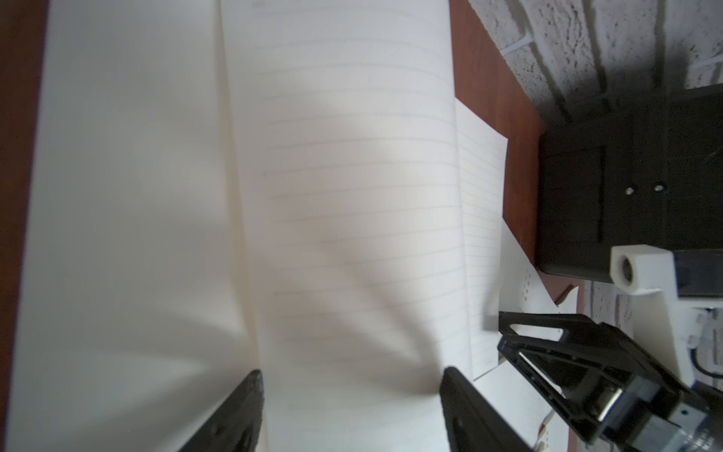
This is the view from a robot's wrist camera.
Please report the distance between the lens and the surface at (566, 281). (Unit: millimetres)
Approximately 454 mm
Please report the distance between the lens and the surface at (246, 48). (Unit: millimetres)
Approximately 92 mm
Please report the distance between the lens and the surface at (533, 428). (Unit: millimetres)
Approximately 344 mm
